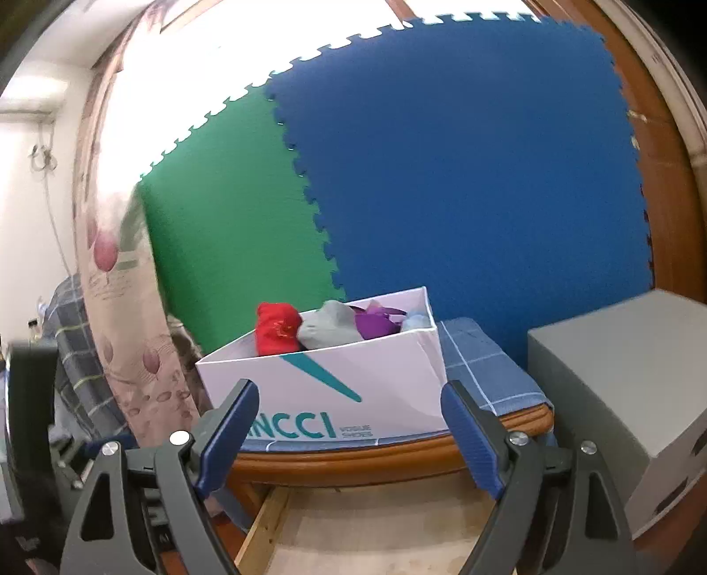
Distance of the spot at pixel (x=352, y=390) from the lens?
Roughly 25.7 cm from the viewpoint.

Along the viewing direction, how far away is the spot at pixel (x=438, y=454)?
Close to 23.8 cm.

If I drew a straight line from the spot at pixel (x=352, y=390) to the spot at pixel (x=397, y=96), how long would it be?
~62.4 cm

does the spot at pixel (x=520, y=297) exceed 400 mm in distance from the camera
Yes

